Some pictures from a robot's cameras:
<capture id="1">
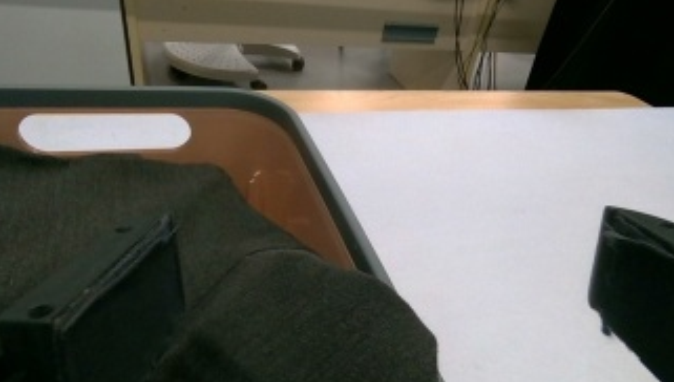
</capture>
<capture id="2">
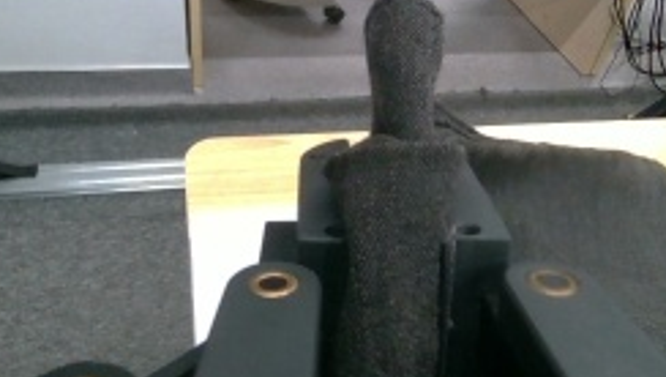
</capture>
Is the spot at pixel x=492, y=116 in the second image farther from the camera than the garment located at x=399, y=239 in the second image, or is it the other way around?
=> The spot at pixel x=492, y=116 in the second image
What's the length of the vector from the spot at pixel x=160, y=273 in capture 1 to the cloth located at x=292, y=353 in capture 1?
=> 3 cm
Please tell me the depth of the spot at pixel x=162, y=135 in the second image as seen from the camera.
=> 134 cm
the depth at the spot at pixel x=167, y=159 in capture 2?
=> 129 cm
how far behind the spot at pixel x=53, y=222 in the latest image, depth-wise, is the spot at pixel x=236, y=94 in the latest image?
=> 37 cm
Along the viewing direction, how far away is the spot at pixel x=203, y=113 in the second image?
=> 142 cm
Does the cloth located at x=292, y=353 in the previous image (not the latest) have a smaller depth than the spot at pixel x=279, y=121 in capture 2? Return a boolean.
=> True
